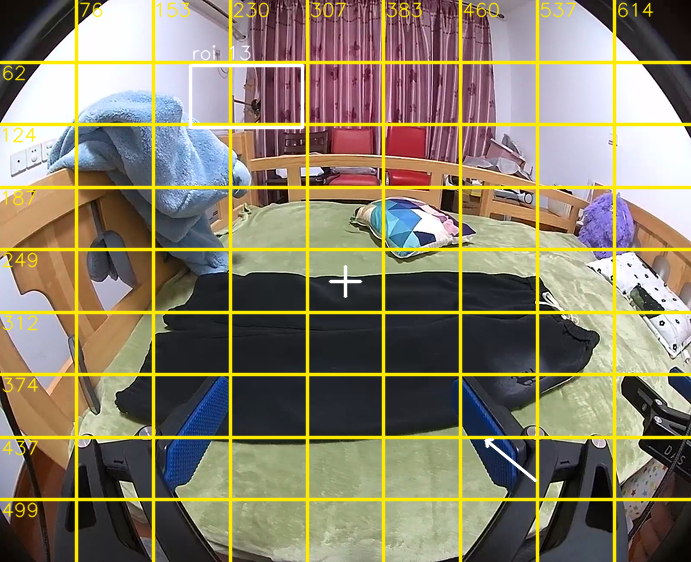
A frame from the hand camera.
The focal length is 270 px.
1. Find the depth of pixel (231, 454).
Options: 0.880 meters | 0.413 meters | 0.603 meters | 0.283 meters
0.283 meters
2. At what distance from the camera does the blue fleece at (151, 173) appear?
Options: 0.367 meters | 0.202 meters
0.367 meters
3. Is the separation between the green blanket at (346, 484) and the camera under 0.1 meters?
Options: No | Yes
No
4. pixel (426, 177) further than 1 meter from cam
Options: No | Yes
Yes
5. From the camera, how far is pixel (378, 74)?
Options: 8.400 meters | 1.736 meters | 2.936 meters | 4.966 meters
1.736 meters
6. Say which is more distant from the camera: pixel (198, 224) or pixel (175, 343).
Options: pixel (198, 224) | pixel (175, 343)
pixel (198, 224)
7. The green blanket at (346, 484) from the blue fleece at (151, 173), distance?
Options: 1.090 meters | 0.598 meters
0.598 meters
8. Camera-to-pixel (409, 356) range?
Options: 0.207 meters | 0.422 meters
0.422 meters
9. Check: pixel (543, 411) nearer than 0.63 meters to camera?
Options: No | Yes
Yes
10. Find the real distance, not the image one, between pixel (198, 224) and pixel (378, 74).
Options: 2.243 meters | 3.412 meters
2.243 meters
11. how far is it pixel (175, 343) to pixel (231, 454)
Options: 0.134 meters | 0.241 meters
0.241 meters
